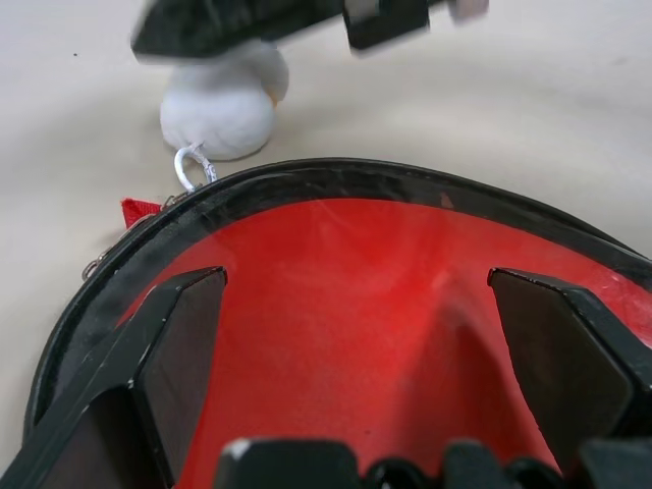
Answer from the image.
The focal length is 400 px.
Question: What distance separates pixel <348, 163> from the camera?
Answer: ~14.1 cm

Question: Is pixel <571, 327> in front of pixel <497, 302>, as seen from the camera?
Answer: yep

Question: How far into the scene is pixel <87, 338>, counting from the camera?
Answer: ~9.7 cm

Question: What's the camera's distance to pixel <268, 382>?
Answer: ~9.6 cm

Question: Compute the depth of pixel <363, 337> in camera coordinates.
Answer: ~10.9 cm

Question: At what distance from the camera does pixel <511, 373> appear?
Answer: ~10.3 cm

